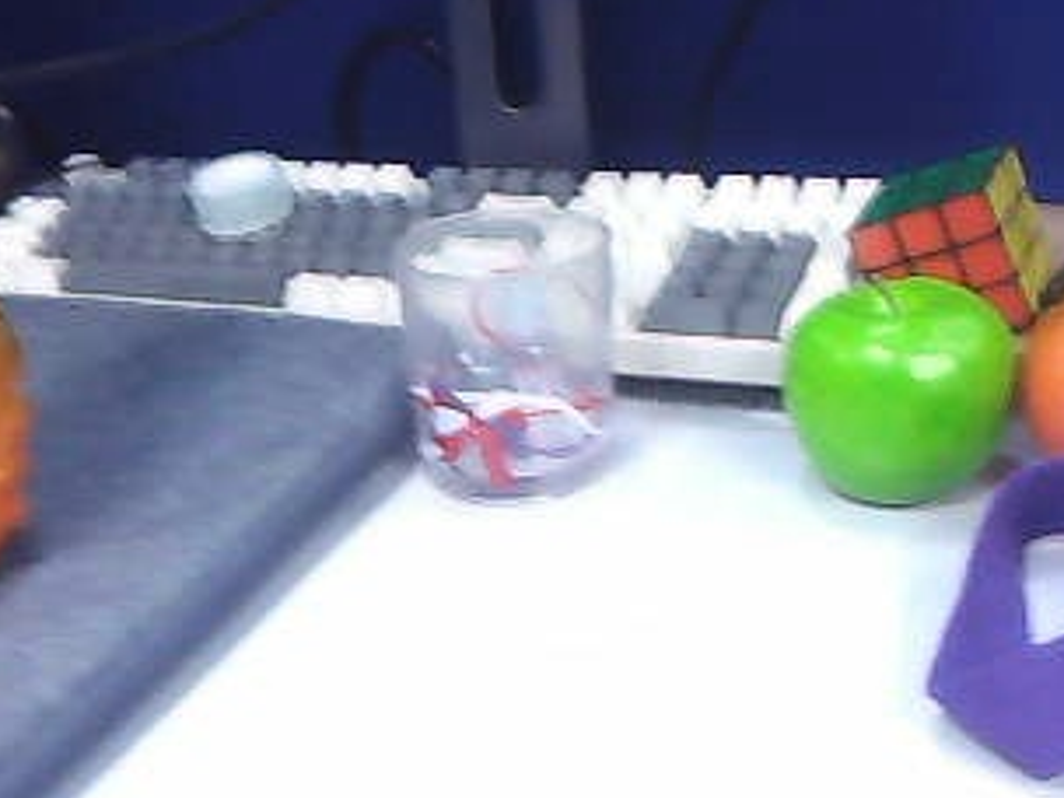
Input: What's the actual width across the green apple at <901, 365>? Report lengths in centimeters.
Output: 7.6 cm or so.
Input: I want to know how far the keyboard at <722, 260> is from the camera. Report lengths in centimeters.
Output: 66.1 cm, roughly.
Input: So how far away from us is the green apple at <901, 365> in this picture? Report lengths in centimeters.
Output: Approximately 53.0 cm.
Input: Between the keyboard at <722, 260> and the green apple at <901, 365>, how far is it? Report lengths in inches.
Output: Roughly 5.8 in.
